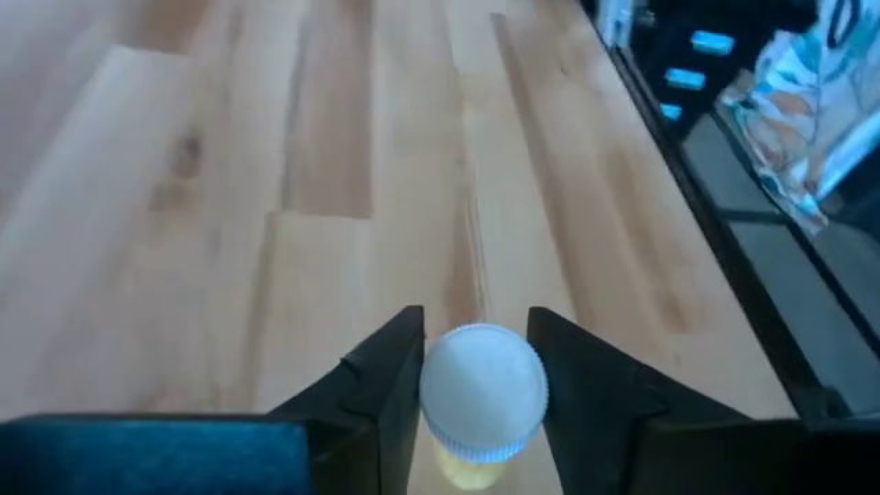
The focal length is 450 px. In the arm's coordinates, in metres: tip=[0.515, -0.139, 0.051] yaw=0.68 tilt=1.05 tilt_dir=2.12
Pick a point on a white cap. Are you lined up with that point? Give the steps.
White cap: at (484, 377)
Going straight down, the gripper lands at: (435, 413)
Error right in the image ≈ -0.004 m
Error up in the image ≈ -0.018 m (measured parallel to the ground, though from here the point appears above the landing spot)
Image right, in the arm's axes = (cos(yaw), sin(yaw)) = (cos(0.68), sin(0.68)) = (0.778, 0.629)
Image up, in the arm's axes = (-sin(yaw), cos(yaw)) = (-0.629, 0.778)
Move = error right × image right + error up × image up = -0.004 × (0.778, 0.629) + (-0.018) × (-0.629, 0.778) = (0.008, -0.017) m
New position = tip + move = (0.515, -0.139) + (0.008, -0.017) = (0.523, -0.156) m
Length of the move = √(0.008² + (-0.017)²) = 0.019 m
Lined up (within 0.02 m)? 0.019 < 0.02, so yes
